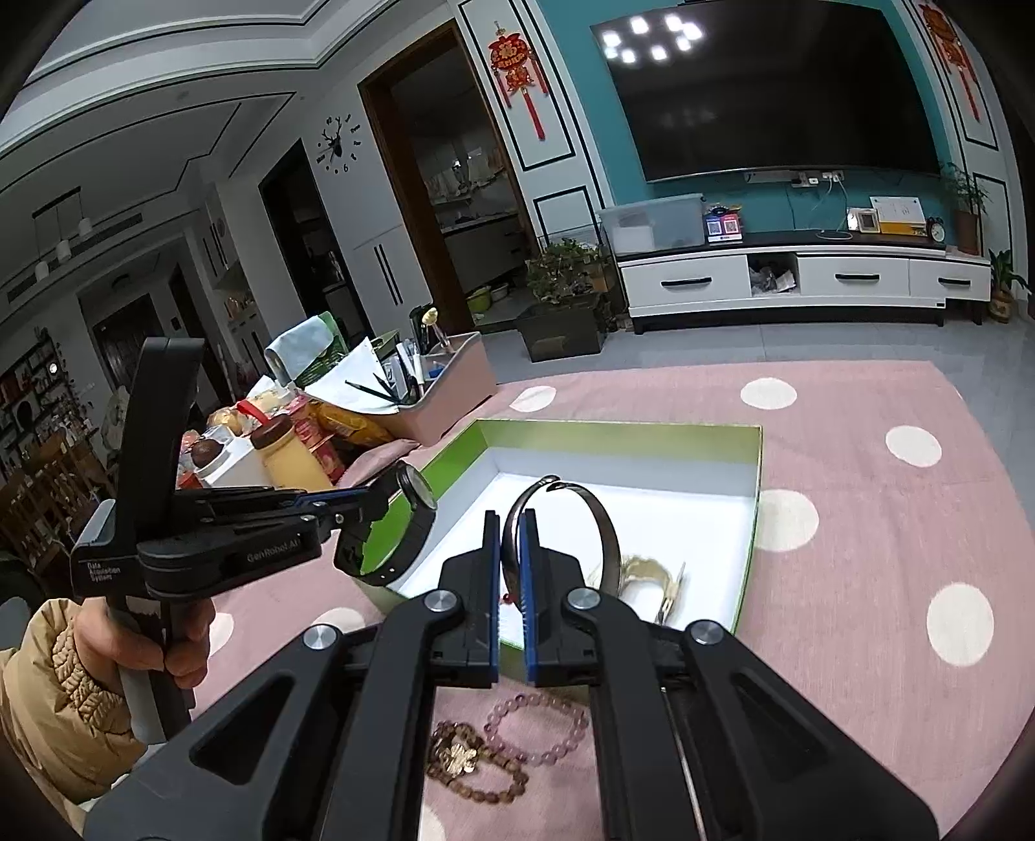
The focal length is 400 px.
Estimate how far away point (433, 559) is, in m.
0.350
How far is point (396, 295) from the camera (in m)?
2.876
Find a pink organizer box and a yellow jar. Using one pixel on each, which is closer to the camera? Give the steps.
Pink organizer box: pixel (465, 383), depth ≈ 59.8 cm
Yellow jar: pixel (285, 457), depth ≈ 43.6 cm
Comparison: 43.6 < 59.8
Answer: yellow jar
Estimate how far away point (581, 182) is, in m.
1.805
